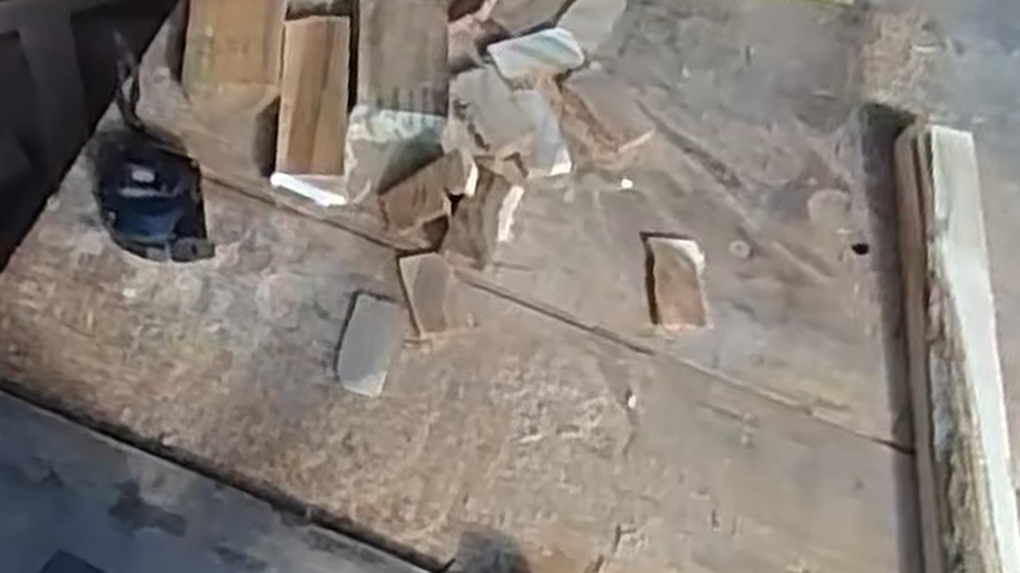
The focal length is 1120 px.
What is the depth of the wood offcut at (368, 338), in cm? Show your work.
Endpoints: (387, 298), (357, 394)
Actual span: about 5.7 cm
Apparent span = sqrt((387 - 357)^2 + (394 - 298)^2) = 101 px
Distance from the camera = focal length * actual span / apparent span = 1120 * 5.7 / 101 = 63.2 cm
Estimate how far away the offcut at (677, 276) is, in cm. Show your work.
Endpoints: (669, 235), (680, 331)
Actual span: about 5.8 cm
Apparent span = sqrt((680 - 669)^2 + (331 - 235)^2) = 97 px
Distance from the camera = focal length * actual span / apparent span = 1120 * 5.8 / 97 = 67.0 cm
